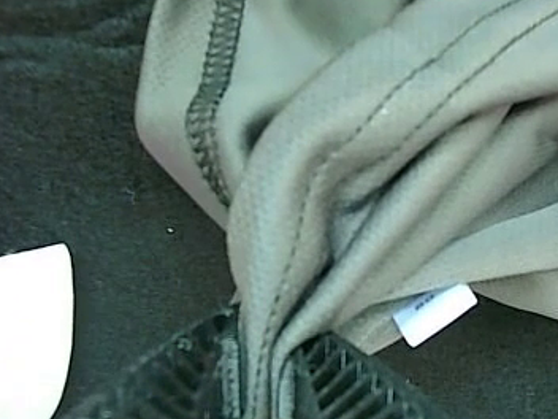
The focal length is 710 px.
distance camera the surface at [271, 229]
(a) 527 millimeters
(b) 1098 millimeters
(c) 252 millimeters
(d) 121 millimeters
(d)
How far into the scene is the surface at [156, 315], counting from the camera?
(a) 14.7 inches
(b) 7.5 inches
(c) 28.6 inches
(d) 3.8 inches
(b)
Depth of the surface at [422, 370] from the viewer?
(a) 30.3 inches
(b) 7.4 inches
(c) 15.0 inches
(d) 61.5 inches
(b)
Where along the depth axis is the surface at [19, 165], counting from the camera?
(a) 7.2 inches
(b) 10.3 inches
(a)
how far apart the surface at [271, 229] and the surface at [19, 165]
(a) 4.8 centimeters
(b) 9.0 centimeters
(b)
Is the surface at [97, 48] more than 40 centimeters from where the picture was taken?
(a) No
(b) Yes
(a)
